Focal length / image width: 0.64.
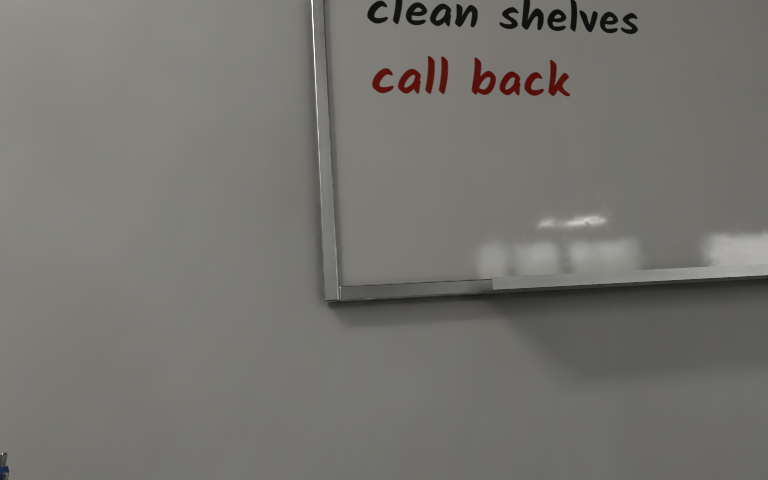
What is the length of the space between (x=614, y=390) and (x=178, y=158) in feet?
2.492

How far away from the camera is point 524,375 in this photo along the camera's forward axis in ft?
2.480

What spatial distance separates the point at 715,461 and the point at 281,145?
84.0 centimetres

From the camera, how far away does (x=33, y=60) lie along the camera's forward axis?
0.743 m

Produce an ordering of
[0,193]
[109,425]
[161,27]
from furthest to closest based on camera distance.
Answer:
[161,27]
[0,193]
[109,425]

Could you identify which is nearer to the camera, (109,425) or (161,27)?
(109,425)

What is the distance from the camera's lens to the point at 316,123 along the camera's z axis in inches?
30.55

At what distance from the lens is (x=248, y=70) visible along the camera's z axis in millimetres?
794

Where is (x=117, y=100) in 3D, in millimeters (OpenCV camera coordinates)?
(-404, -211, 749)

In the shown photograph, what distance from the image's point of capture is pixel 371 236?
75.2 centimetres

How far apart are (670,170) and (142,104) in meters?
0.879

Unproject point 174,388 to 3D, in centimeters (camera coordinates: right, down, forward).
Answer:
(-28.5, 20.2, 67.5)

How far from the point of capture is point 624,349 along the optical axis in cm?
79.1

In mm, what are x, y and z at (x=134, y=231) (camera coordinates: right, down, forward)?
(-359, -12, 711)

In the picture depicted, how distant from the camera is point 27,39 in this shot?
74.8 centimetres

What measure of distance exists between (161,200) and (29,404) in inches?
12.38

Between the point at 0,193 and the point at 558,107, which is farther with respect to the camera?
the point at 558,107

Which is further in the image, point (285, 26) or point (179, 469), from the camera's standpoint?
point (285, 26)

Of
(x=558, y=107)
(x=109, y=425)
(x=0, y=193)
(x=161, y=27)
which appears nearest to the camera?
(x=109, y=425)

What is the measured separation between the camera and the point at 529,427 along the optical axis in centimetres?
74.0

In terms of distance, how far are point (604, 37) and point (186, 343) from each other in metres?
0.878

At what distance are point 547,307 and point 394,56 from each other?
0.481 metres

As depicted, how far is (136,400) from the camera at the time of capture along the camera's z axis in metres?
0.664
